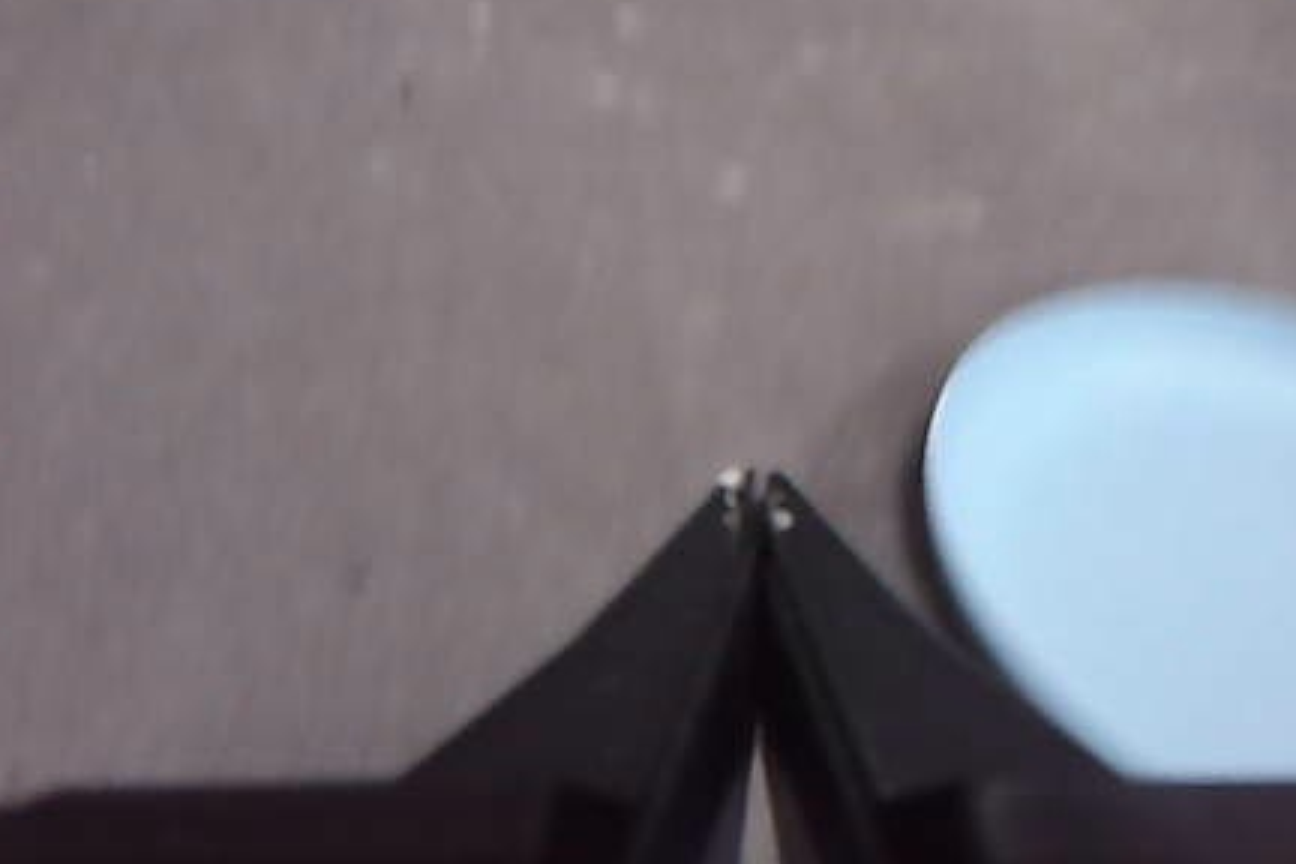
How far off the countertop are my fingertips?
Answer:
5.6 inches
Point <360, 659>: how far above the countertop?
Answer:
0.0 inches
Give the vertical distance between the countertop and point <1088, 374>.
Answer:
0.7 inches
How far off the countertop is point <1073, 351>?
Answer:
0.9 inches
